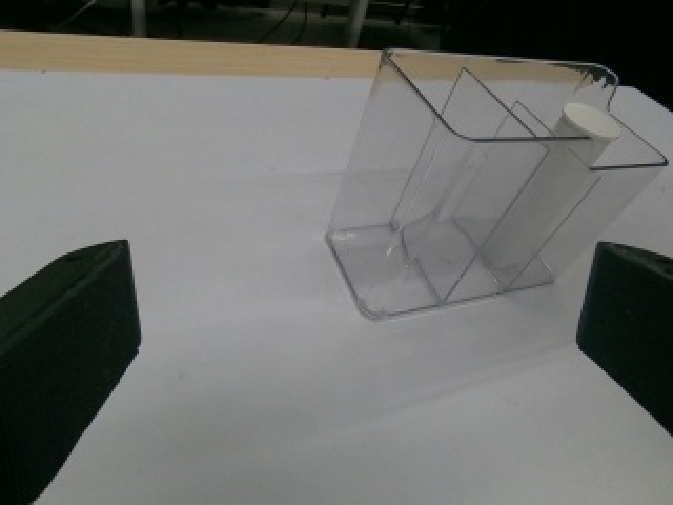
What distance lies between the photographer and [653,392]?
81 millimetres

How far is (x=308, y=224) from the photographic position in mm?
250

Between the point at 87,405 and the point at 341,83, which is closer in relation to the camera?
the point at 87,405

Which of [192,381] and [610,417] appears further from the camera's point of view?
[610,417]

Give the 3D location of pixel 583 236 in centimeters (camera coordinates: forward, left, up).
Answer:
(23.0, -12.3, 0.8)

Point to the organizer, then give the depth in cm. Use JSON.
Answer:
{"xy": [470, 211], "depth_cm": 17.4}

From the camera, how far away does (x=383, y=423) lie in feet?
0.595

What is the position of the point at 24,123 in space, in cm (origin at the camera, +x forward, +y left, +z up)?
(25.0, 17.4, 7.2)

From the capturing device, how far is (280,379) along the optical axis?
18.4 centimetres

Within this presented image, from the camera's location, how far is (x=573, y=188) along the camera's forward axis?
0.188 meters

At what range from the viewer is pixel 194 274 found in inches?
8.22

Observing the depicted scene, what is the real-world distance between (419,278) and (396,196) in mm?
43

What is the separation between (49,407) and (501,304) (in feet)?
0.723

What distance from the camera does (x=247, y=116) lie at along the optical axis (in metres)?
0.306

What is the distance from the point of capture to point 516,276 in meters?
0.237

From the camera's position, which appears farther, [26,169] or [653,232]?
[653,232]

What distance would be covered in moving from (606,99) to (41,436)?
0.259 metres

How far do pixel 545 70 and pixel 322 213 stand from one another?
132 mm
